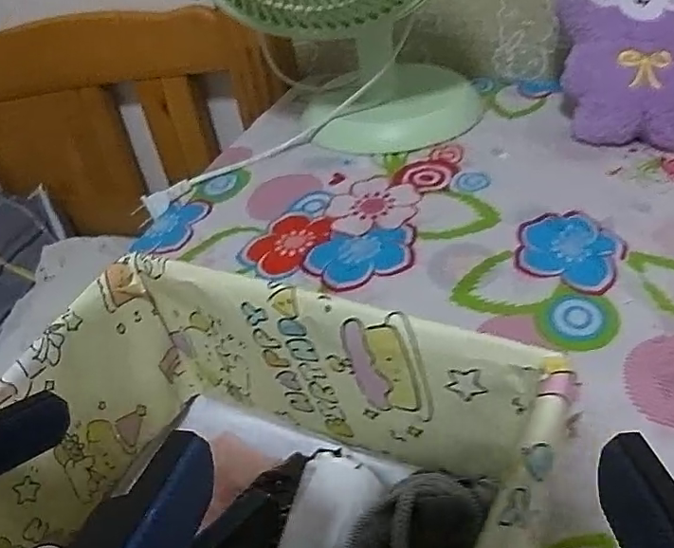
Distance (the surface at (330, 459), the surface at (209, 70)) - 58.0 cm
shallower of the surface at (209, 70) and the surface at (9, 122) - the surface at (209, 70)
distance the surface at (420, 520) to the surface at (383, 378) - 5.6 cm
the surface at (383, 378) camera depth - 21.0 cm
which farther the surface at (428, 357) vs the surface at (384, 132) - the surface at (384, 132)
the surface at (330, 459) distance from lens - 21.5 cm
depth at the surface at (420, 520) - 17.3 cm
